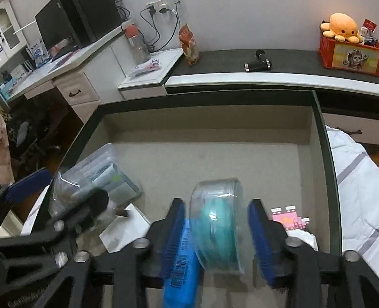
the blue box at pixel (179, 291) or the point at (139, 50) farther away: The point at (139, 50)
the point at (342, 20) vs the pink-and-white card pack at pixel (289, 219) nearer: The pink-and-white card pack at pixel (289, 219)
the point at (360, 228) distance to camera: 12.4 cm
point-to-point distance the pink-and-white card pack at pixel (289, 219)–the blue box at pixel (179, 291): 9.8 cm
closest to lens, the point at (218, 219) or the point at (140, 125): The point at (218, 219)
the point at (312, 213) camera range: 14.6 cm
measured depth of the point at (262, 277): 13.4 cm
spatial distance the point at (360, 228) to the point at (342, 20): 92.8 cm
